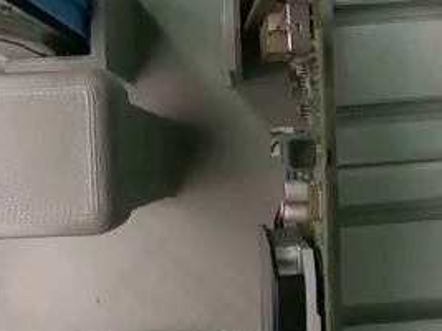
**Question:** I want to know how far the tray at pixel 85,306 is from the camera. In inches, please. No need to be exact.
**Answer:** ~10 in

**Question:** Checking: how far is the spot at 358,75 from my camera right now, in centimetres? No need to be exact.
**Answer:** ~25 cm

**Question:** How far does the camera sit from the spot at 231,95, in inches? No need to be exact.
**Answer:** ~10 in

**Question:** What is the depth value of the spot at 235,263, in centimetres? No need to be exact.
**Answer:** ~26 cm

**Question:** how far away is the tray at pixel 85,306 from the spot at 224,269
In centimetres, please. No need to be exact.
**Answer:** ~6 cm

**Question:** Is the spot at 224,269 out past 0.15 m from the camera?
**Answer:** Yes

